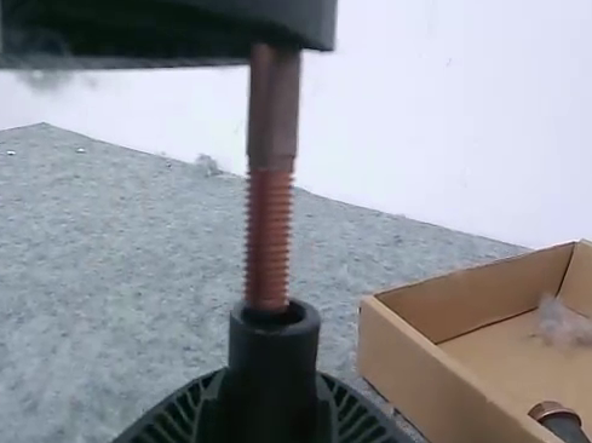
What's your best estimate of how long the copper bolt seen at <274, 84> is? [cm]

Around 5.1 cm

Give the depth of the copper bolt seen at <274, 84> relative to the camera. [cm]

Around 10.7 cm

What's the depth to the cardboard box? [cm]

Around 22.1 cm

